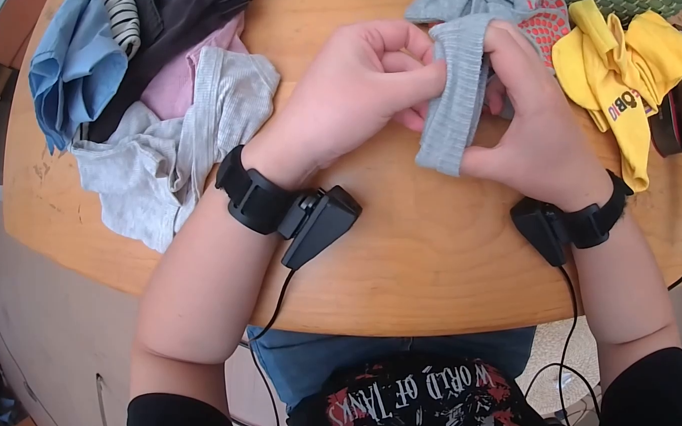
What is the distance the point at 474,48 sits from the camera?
0.152 metres

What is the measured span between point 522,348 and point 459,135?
42.7cm

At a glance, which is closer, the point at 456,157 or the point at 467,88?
the point at 467,88

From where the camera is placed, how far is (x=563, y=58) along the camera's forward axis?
0.210m

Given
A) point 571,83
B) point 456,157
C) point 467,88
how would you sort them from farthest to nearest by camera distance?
point 571,83, point 456,157, point 467,88

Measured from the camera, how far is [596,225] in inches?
6.64

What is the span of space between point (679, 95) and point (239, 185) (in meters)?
0.455

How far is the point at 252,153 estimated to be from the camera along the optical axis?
189mm

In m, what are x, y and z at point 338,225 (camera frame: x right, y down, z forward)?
(-0.002, 0.009, 0.213)

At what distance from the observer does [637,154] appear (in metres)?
0.195

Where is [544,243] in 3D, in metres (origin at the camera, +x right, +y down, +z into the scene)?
(0.172, 0.031, 0.222)

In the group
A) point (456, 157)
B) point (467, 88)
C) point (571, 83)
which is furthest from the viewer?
point (571, 83)

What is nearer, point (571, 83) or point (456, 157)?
point (456, 157)

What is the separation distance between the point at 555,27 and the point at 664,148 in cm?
23.3

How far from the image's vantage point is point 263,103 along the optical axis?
250 millimetres

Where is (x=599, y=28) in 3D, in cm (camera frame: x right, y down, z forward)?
(23.2, -16.9, 16.9)

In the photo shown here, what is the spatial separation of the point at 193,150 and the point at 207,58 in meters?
0.076

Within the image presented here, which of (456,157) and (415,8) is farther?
(415,8)

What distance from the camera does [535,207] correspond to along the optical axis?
0.212 meters

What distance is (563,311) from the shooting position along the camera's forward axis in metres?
0.260

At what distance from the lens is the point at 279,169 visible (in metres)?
0.187

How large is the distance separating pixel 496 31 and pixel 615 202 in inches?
6.24

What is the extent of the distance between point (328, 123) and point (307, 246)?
0.091 metres
